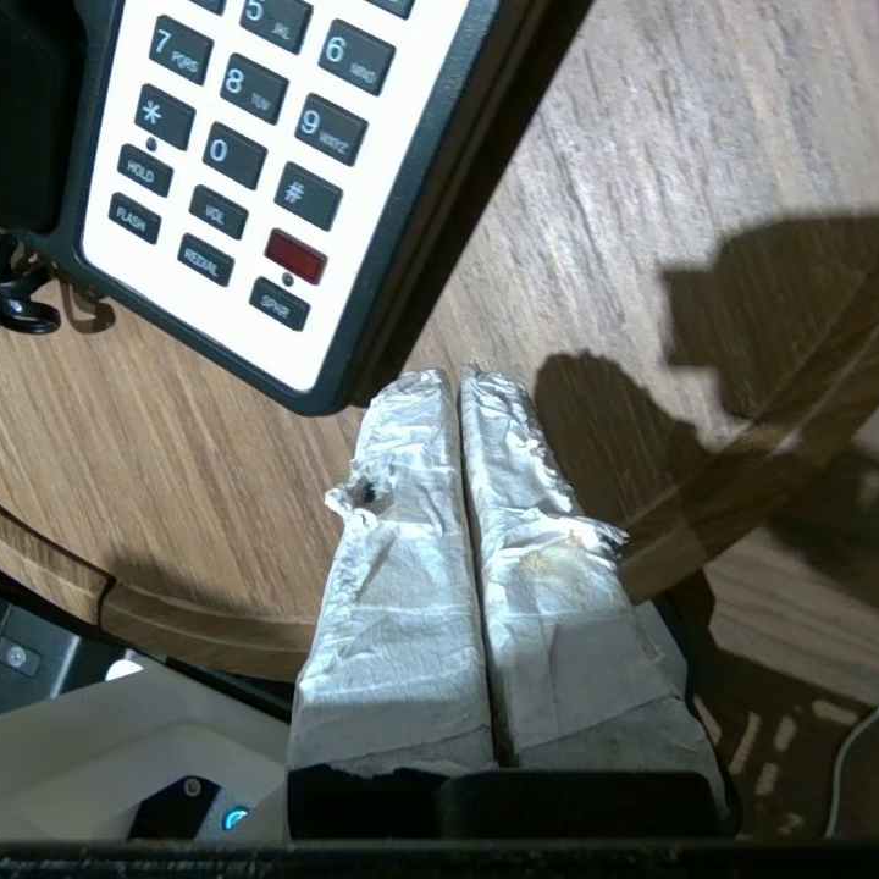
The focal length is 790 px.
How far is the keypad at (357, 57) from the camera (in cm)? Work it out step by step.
Physical size ≈ 1.4 cm
Edge pixels: (325, 41), (387, 72)
Size in the image = sqrt((387 - 325)^2 + (72 - 41)^2) = 69 px
Depth = focal length * physical size / size in the image = 790 * 1.4 / 69 = 16.0 cm
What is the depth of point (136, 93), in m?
0.18
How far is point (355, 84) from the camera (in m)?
0.16
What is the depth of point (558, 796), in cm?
6.2
